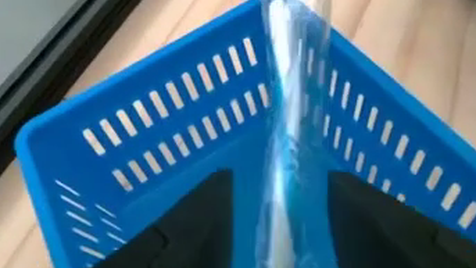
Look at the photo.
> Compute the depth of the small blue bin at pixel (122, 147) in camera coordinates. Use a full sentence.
The photo places the small blue bin at pixel (122, 147) at a depth of 17.9 cm.
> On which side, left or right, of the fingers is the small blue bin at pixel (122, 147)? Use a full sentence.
Relative to the end effector, the small blue bin at pixel (122, 147) falls on the left.
